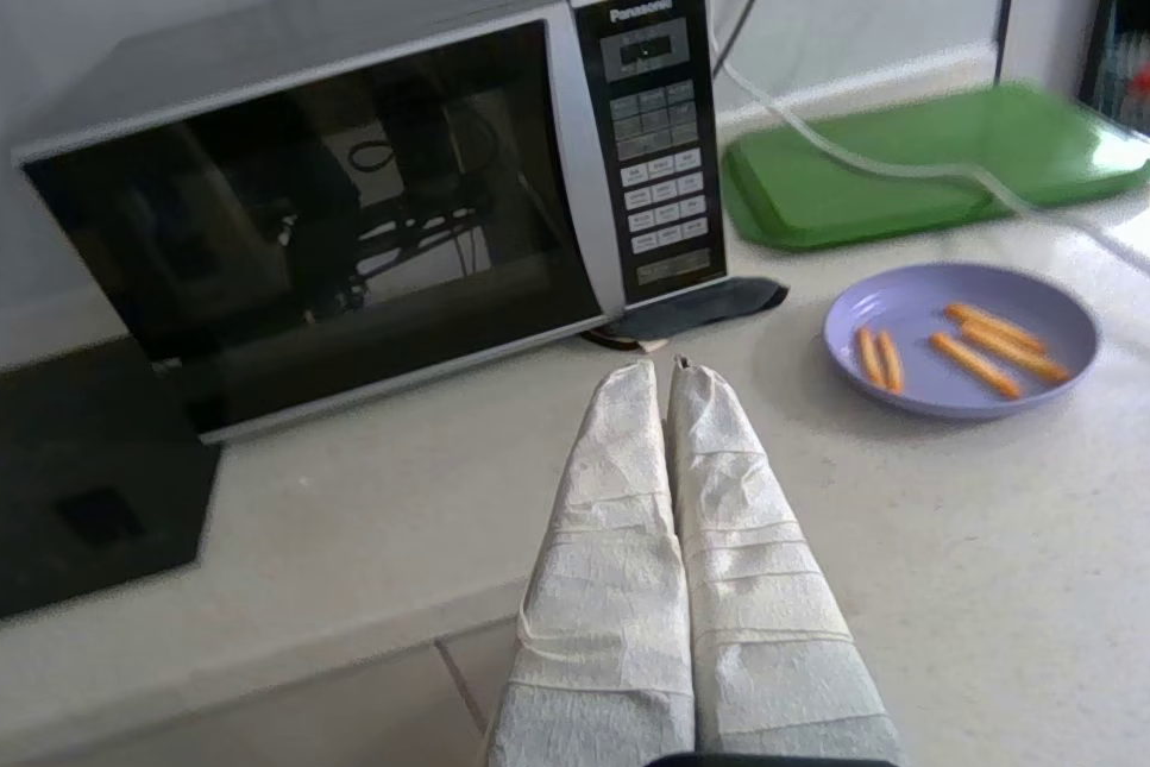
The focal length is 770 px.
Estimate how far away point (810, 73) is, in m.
0.974
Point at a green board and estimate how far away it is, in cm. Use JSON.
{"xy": [805, 203], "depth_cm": 80.2}
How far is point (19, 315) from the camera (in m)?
0.892
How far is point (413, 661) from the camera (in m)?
0.497
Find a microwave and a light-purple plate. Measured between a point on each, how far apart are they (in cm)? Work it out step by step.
Microwave: pixel (372, 188), depth ~ 56.6 cm
Light-purple plate: pixel (896, 301), depth ~ 66.0 cm
Offset in the image plane ~ 43.0 cm
Depth offset = 66.0 - 56.6 = 9.4 cm
Straight-line distance = sqrt(offset in the image plane**2 + depth offset**2) = sqrt(43.0**2 + 9.4**2) = 44.0 cm
